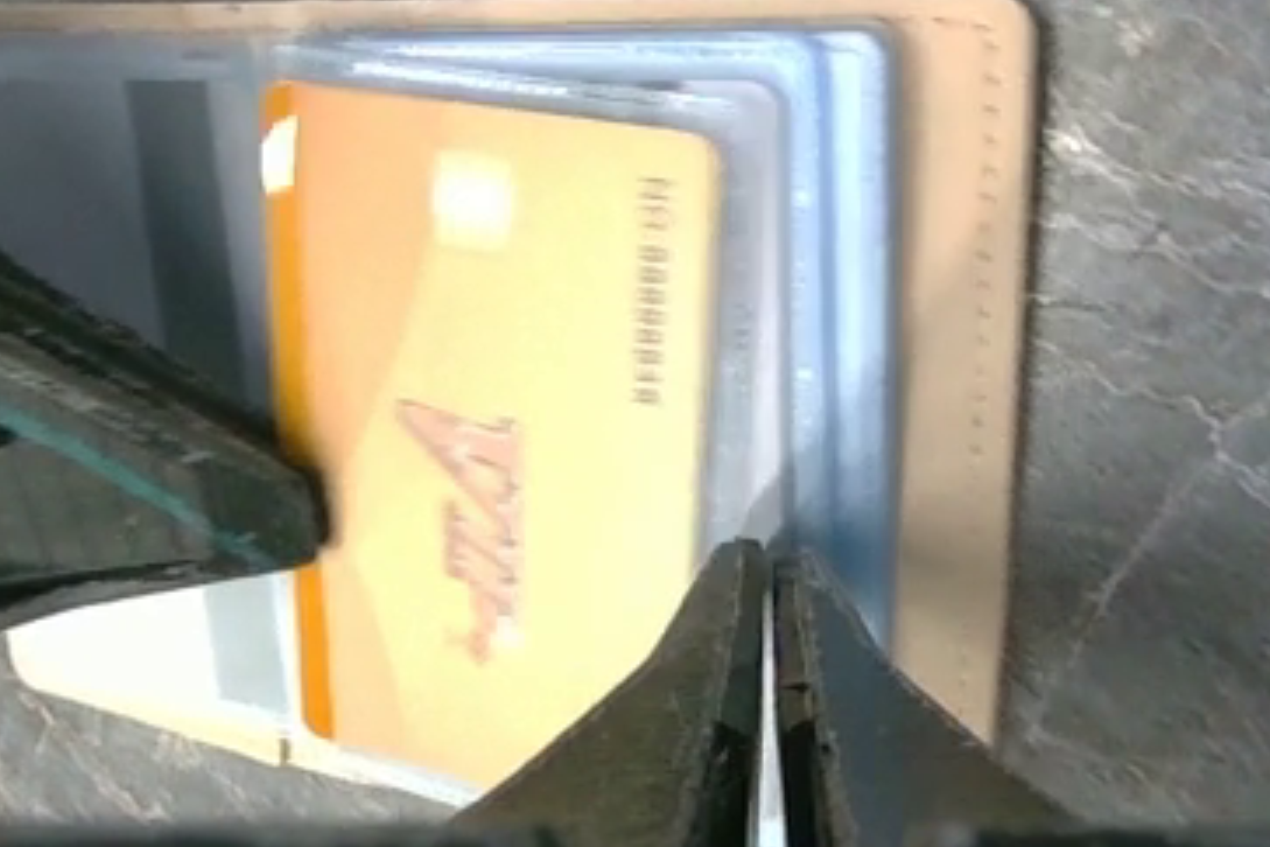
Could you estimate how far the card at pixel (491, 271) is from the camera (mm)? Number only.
152
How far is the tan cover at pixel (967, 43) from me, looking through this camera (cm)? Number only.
14
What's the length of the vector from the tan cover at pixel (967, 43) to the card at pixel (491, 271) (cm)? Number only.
6
